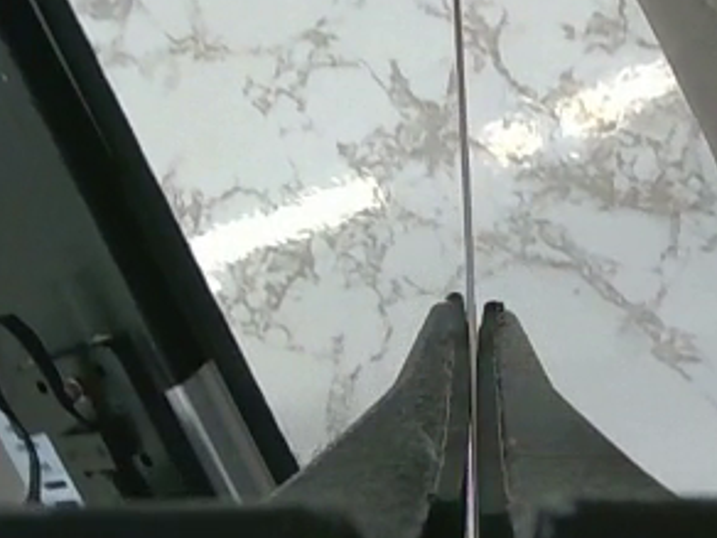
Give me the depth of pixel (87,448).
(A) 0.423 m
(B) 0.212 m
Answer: A
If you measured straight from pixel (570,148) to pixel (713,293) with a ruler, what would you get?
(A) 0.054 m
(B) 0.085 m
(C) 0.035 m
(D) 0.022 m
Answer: A
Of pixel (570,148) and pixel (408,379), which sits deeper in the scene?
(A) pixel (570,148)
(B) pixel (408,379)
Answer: A
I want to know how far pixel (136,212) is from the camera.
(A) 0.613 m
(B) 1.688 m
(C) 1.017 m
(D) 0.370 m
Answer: D
